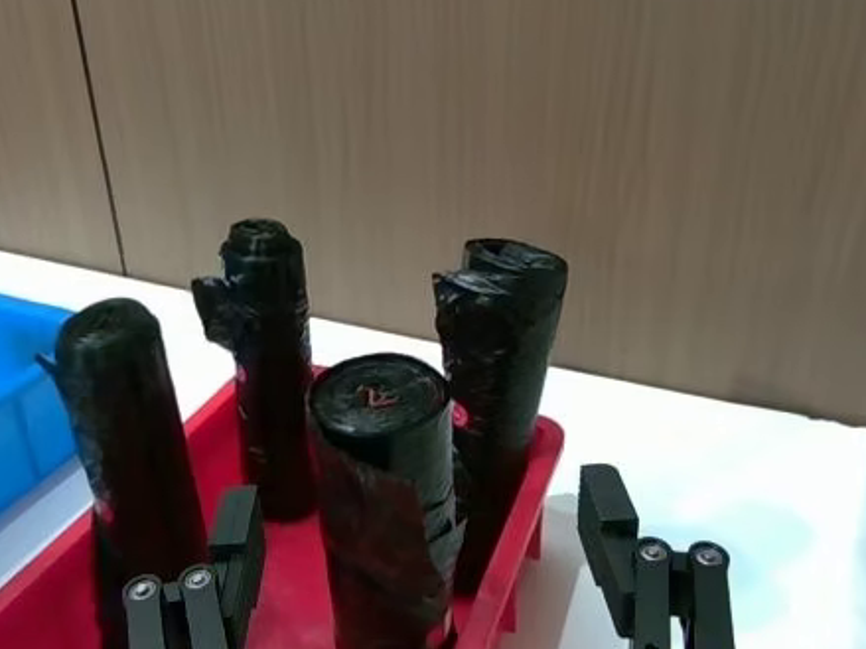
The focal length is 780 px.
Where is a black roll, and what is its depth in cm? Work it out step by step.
Pixel: (111, 371)
Edge pixels: (93, 497), (192, 479)
Apparent size = √((192 - 93)² + (497 - 479)²) = 101 px
True size ≈ 3.7 cm
Depth = focal length × true size / apparent size = 780 × 3.7 / 101 = 28.6 cm
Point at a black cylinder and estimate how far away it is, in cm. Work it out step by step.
Pixel: (381, 403)
Edge pixels: (319, 515), (453, 503)
Apparent size = √((453 - 319)² + (515 - 503)²) = 135 px
True size ≈ 4.2 cm
Depth = focal length × true size / apparent size = 780 × 4.2 / 135 = 24.3 cm
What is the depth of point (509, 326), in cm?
32.2
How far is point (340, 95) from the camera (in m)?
0.546
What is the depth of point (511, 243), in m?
0.352
